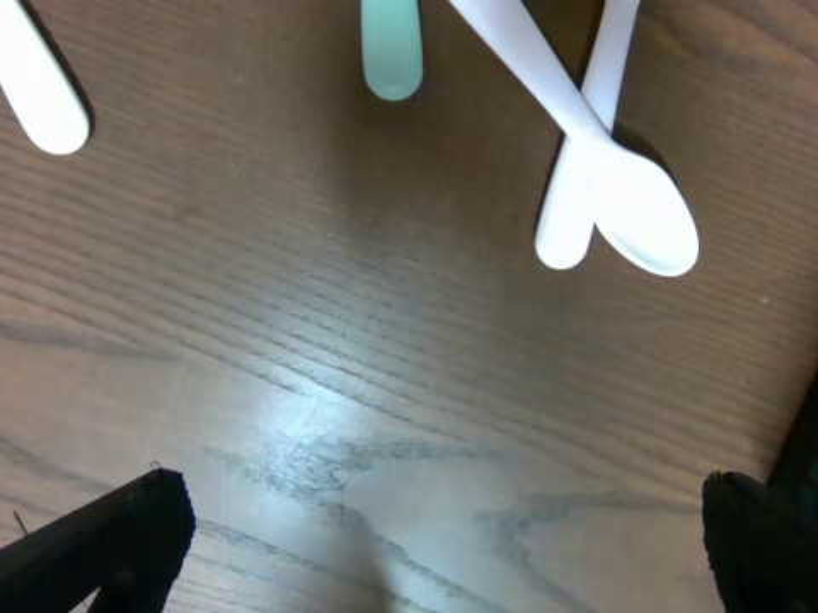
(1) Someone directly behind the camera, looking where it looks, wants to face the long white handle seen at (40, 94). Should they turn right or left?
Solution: left
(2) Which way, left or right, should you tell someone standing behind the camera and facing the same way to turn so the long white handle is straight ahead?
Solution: left
